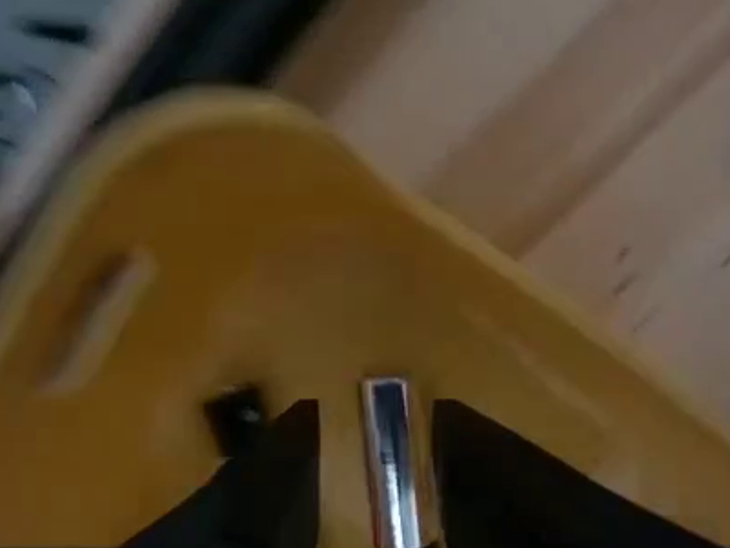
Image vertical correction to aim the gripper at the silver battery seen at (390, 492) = Down
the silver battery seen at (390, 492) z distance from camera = 11 cm
